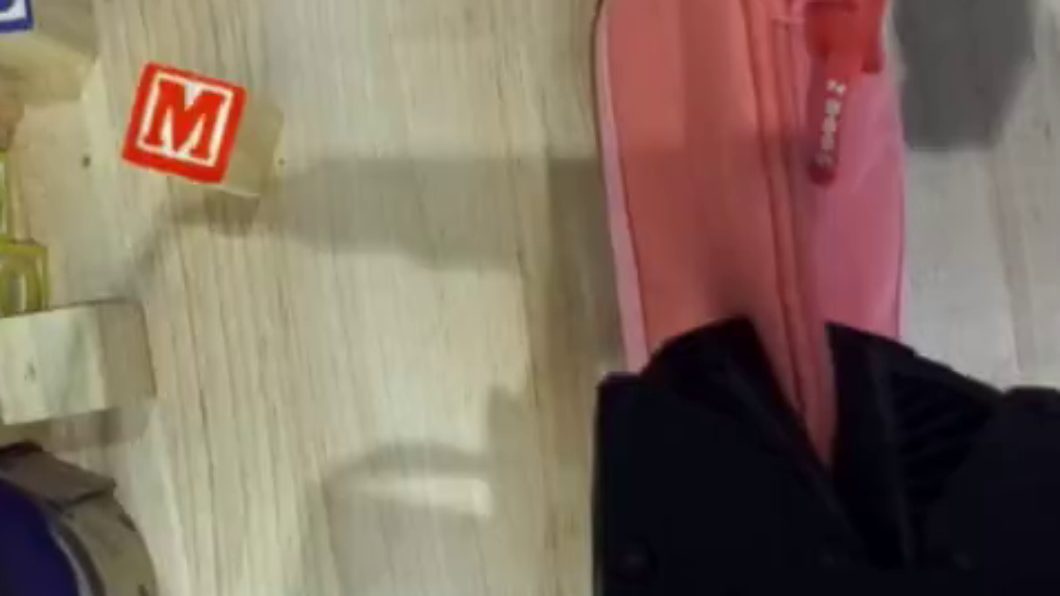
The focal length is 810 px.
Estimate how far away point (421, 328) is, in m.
0.259
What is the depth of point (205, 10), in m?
0.259
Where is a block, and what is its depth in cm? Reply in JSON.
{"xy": [205, 130], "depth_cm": 22.8}
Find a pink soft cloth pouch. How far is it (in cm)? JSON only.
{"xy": [750, 107], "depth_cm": 17.8}
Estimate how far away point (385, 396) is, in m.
0.258
